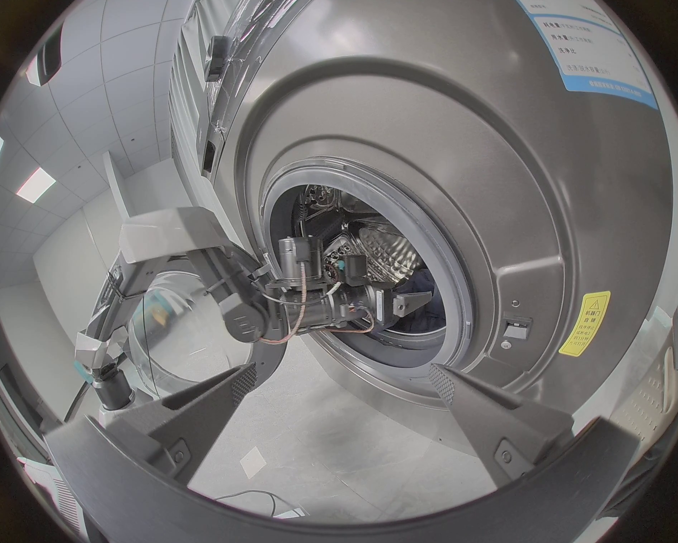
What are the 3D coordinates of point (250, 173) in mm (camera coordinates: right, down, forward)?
(-122, -136, 226)

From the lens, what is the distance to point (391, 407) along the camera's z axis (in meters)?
0.365

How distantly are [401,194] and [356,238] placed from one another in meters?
0.480

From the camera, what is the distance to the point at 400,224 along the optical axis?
12.1cm

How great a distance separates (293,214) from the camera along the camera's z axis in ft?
0.981

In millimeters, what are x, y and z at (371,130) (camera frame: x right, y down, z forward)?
(20, -88, 99)

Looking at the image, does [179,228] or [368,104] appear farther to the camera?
[179,228]

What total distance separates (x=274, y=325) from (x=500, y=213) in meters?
0.260

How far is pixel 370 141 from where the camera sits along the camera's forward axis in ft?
0.347

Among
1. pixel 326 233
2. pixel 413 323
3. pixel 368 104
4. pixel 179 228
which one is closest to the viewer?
pixel 368 104

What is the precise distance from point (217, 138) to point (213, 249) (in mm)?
168

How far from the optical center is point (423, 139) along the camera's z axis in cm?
8.2

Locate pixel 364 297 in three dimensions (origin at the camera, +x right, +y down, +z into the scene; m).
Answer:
(0.036, 0.037, 0.260)

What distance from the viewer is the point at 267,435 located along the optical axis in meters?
0.504

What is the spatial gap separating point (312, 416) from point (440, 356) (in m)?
0.576

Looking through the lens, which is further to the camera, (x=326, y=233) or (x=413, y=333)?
(x=326, y=233)

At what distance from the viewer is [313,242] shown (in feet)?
0.764

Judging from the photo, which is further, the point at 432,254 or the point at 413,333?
the point at 413,333

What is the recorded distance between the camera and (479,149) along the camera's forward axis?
66 mm

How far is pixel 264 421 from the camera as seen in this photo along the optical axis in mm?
557

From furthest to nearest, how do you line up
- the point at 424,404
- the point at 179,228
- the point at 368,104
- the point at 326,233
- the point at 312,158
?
the point at 326,233, the point at 424,404, the point at 179,228, the point at 312,158, the point at 368,104

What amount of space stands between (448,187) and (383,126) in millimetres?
53

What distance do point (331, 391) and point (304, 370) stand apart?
0.588 ft
